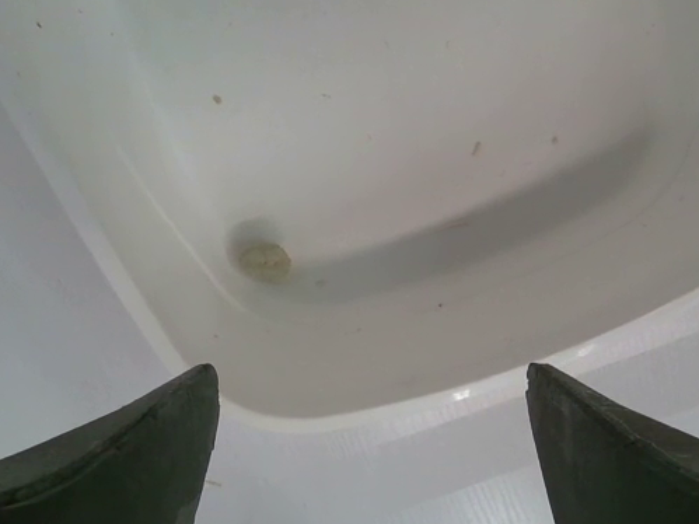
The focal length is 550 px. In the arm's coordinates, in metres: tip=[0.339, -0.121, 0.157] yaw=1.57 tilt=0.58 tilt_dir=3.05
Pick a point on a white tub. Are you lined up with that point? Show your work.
White tub: at (497, 166)
Spot straight below the gripper: (359, 267)
Error right in the image ≈ 0.070 m
Error up in the image ≈ 0.050 m
Image right, in the arm's axes = (cos(yaw), sin(yaw)) = (cos(1.57), sin(1.57)) = (0.001, 1.000)
Image up, in the arm's axes = (-sin(yaw), cos(yaw)) = (-1.000, 0.001)
Move = error right · image right + error up · image up = 0.070 · (0.001, 1.000) + 0.050 · (-1.000, 0.001) = (-0.050, 0.070) m
New position = tip + move = (0.339, -0.121) + (-0.050, 0.070) = (0.289, -0.051) m
Distance to move = √((-0.050)² + 0.070²) = 0.086 m
Lined up (within 0.02 m)? 0.086 ≥ 0.02, so no
